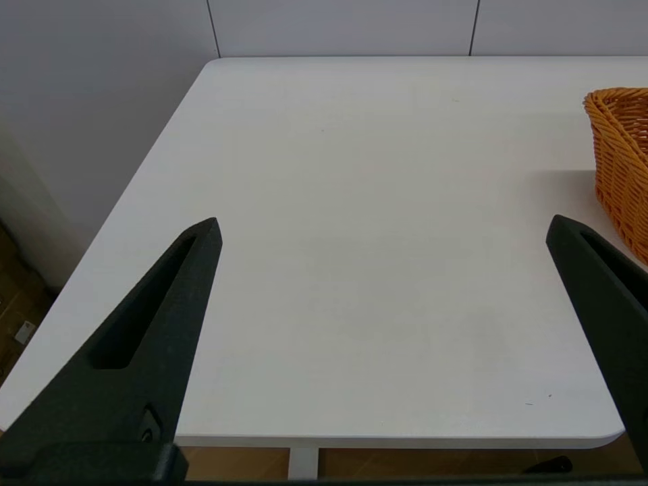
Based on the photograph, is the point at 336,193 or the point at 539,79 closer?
the point at 336,193

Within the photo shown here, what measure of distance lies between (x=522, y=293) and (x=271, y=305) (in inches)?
8.07

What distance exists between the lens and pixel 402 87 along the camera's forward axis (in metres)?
0.609

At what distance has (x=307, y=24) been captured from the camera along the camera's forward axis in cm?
65.5

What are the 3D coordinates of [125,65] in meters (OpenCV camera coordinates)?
(-0.312, -0.280, 0.715)

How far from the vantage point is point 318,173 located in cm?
47.6

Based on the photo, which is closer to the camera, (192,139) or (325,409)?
(325,409)

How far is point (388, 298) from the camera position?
0.350m

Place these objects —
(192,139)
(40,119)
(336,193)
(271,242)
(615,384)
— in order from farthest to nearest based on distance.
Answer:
(40,119), (192,139), (336,193), (271,242), (615,384)

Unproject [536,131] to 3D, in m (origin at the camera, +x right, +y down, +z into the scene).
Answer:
(0.262, -0.138, 0.518)

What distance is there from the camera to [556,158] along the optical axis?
1.560ft

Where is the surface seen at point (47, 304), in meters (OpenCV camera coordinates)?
(-0.732, 0.165, 1.210)

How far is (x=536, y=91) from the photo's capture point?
1.933 feet

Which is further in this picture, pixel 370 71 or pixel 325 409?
pixel 370 71

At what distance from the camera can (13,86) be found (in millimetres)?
752

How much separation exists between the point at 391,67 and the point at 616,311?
25.08 inches

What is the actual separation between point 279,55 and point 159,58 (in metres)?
0.187

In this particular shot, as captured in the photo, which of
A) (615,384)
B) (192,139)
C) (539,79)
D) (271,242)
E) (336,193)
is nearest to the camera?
(615,384)

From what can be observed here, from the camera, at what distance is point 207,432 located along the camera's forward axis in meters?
0.283

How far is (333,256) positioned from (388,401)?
0.461 feet

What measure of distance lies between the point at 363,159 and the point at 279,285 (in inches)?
7.73

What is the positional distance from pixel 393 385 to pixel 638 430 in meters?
0.226

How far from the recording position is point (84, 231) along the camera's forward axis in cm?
99.7
